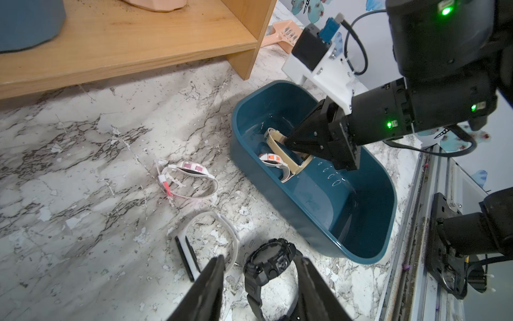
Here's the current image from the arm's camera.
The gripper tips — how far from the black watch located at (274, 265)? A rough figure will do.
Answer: ~88 mm
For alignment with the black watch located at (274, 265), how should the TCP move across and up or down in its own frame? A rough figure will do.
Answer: 15 mm to the right, 71 mm down
